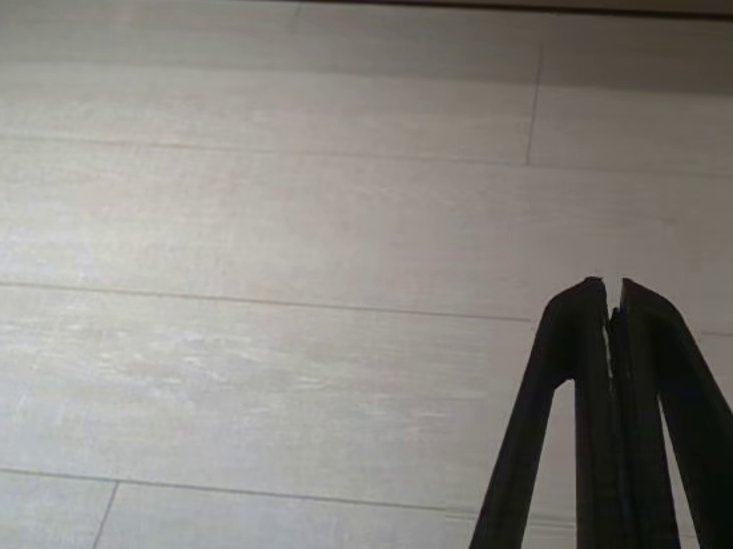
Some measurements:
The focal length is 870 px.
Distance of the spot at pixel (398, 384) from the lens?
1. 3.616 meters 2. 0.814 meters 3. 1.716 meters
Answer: 2
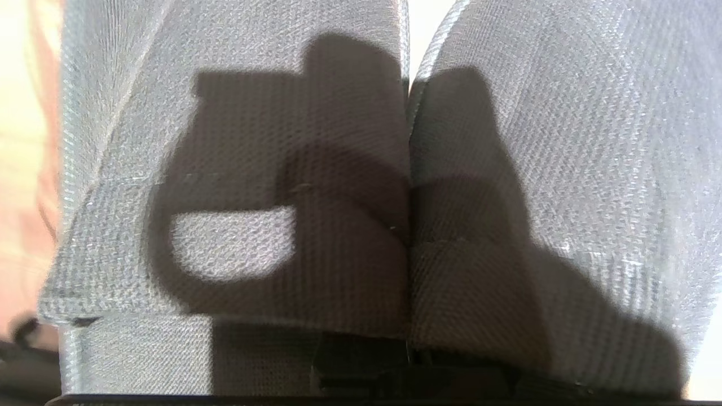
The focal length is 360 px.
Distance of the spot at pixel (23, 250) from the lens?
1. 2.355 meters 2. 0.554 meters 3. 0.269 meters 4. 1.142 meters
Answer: 2
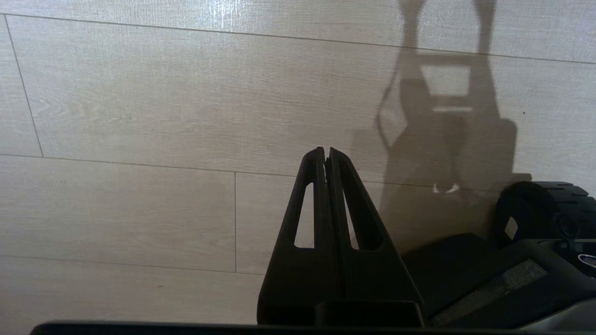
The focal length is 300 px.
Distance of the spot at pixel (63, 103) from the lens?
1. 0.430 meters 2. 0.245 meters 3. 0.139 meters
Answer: 1
